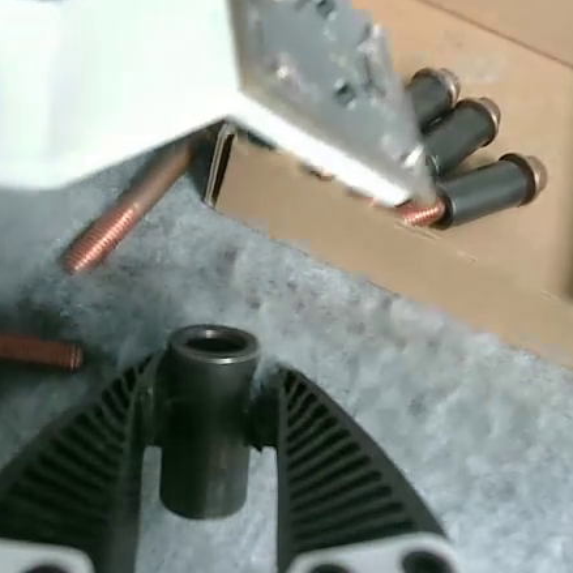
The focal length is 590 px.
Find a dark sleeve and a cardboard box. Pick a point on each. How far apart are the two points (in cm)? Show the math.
Dark sleeve: at (209, 430), depth ≈ 11.3 cm
Cardboard box: at (358, 227), depth ≈ 17.8 cm
Gap in the image plane ≈ 5.9 cm
Depth gap = 17.8 - 11.3 = 6.5 cm
Distance = √(gap in the image plane² + depth gap²) = √(5.9² + 6.5²) = 8.8 cm
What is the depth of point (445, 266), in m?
0.181
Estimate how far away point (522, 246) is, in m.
0.219
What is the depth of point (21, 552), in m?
0.071
